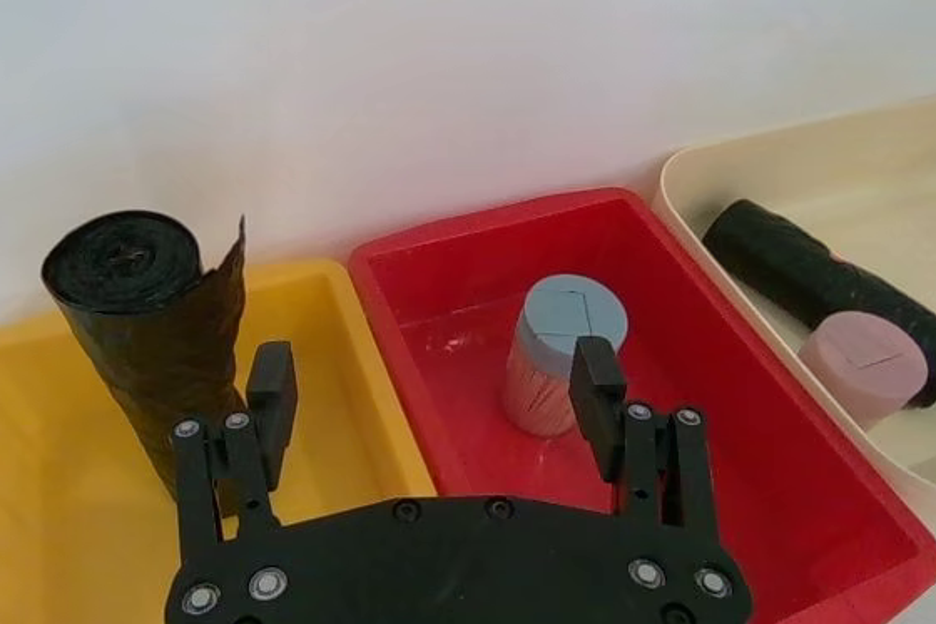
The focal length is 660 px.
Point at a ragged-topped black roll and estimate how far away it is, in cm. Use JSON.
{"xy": [149, 325], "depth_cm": 20.2}
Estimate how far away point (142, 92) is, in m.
0.26
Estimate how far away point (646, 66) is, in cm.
36.5
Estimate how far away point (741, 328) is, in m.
0.34
